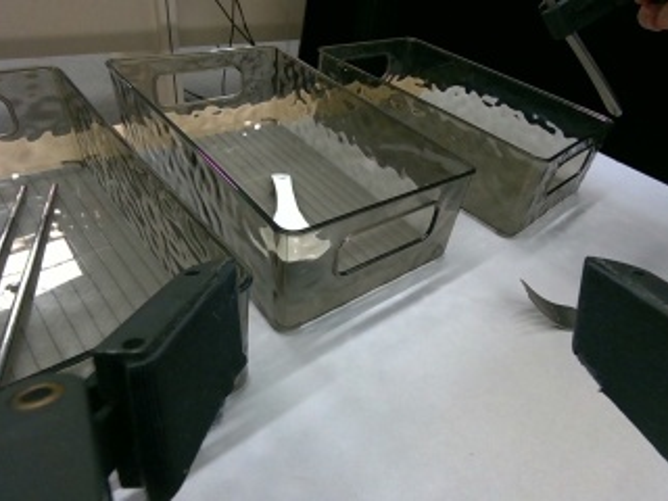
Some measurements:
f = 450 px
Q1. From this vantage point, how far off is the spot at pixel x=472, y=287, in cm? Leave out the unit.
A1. 32.3

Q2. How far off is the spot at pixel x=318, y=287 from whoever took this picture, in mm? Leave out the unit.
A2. 261

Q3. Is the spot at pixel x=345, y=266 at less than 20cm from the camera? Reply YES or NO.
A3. NO

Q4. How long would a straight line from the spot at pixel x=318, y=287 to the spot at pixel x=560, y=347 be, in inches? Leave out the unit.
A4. 6.5

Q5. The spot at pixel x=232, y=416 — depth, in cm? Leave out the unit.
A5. 22.9

